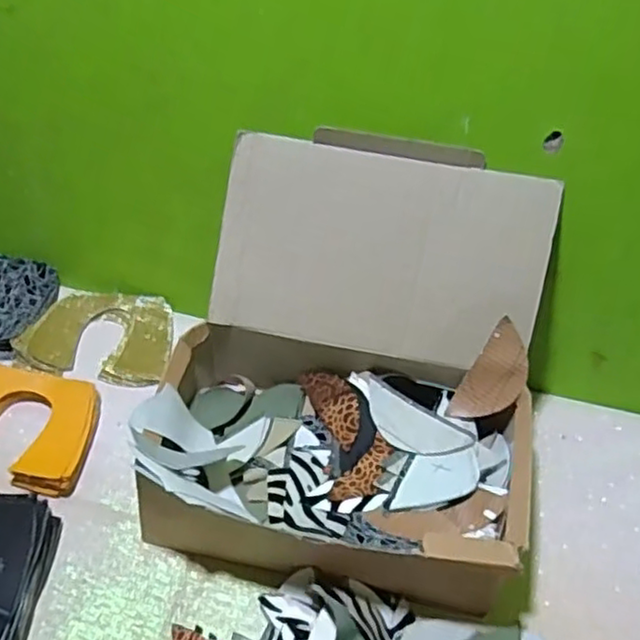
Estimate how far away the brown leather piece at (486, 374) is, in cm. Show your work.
Endpoints: (511, 320), (450, 417)
Actual size ≈ 11.2 cm
Apparent size = √((511 − 450)² + (417 − 320)²) = 115 px
Focal length ≈ 670 px
Depth = focal length × actual size / apparent size = 670 × 11.2 / 115 = 65.3 cm
